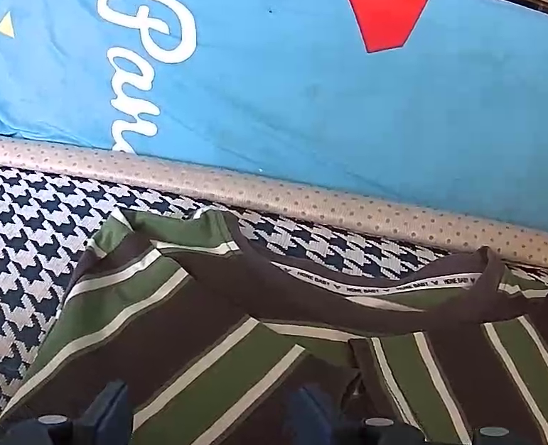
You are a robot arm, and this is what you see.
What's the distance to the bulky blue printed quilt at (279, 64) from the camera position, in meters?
around 0.366 m

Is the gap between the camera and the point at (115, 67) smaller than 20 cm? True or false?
false

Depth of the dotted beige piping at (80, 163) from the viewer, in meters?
around 0.379 m

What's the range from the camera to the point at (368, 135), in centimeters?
around 37.3 cm

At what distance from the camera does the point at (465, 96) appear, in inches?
around 14.0 in

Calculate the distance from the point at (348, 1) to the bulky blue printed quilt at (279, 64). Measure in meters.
around 0.068 m

